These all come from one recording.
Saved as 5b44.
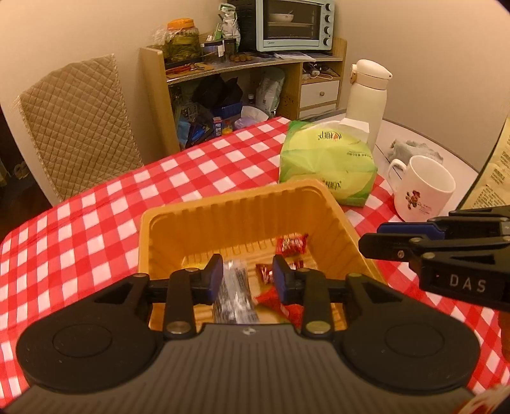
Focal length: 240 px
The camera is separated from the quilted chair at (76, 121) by 70 cm.
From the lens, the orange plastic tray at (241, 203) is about 26 cm away.
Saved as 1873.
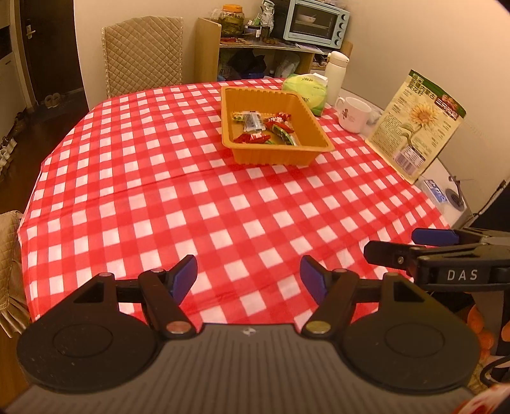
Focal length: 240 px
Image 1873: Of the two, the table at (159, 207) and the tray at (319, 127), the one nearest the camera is the table.
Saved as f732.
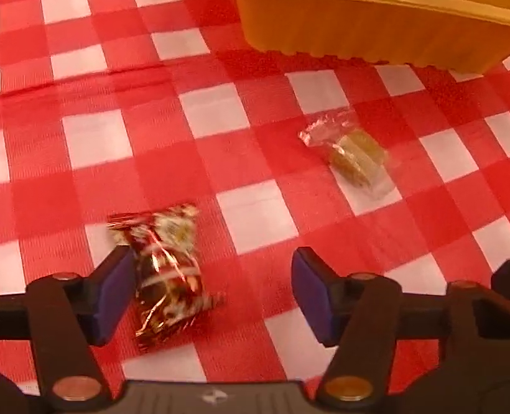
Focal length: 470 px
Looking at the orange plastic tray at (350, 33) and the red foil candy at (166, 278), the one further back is the orange plastic tray.
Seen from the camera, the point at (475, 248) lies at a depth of 21 cm.
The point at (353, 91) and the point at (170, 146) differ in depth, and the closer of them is the point at (170, 146).
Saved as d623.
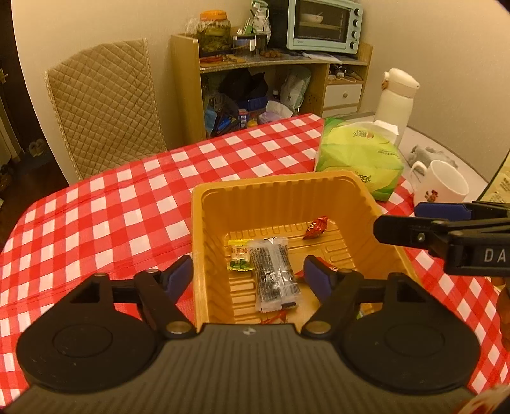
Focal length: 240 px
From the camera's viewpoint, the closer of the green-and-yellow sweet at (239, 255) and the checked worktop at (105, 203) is the green-and-yellow sweet.
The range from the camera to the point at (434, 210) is 18 cm.
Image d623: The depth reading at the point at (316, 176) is 29 cm.
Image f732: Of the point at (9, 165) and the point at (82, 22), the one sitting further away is the point at (82, 22).
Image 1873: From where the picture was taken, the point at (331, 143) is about 45 cm away.
